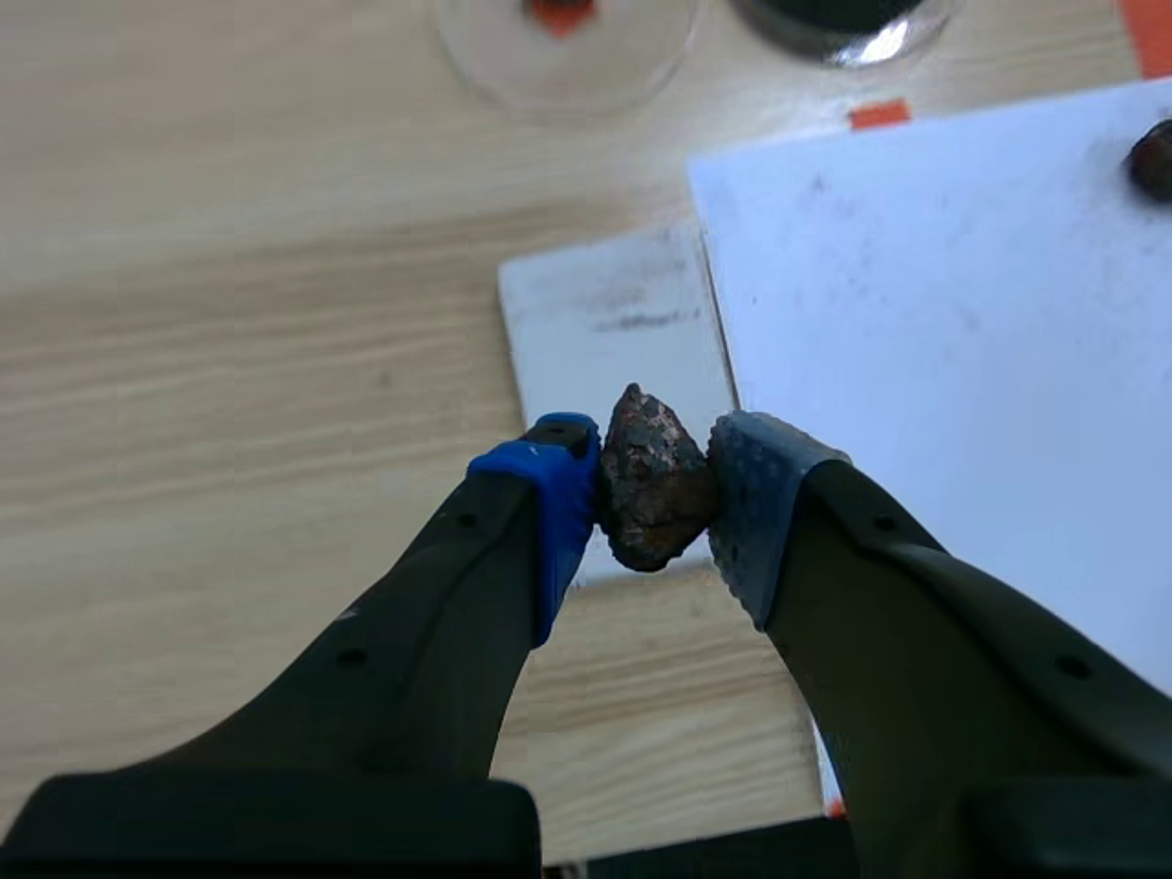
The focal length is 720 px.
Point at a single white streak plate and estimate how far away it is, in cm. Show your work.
Location: (614, 350)
Opposite edges: (514, 371), (717, 330)
Size in pixels = sqrt((717 - 514)^2 + (371 - 330)^2) = 207 px
Actual size: about 6.1 cm
Distance from the camera = focal length * actual size / size in pixels = 720 * 6.1 / 207 = 21.2 cm
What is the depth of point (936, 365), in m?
0.22
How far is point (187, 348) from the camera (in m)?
0.23
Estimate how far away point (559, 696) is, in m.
0.21
